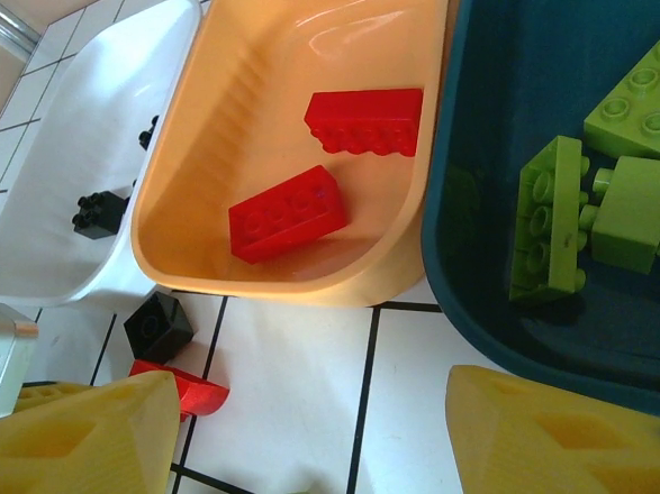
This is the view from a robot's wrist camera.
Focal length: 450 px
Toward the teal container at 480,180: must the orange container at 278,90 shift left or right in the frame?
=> right
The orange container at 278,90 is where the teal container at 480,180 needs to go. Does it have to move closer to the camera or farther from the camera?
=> farther
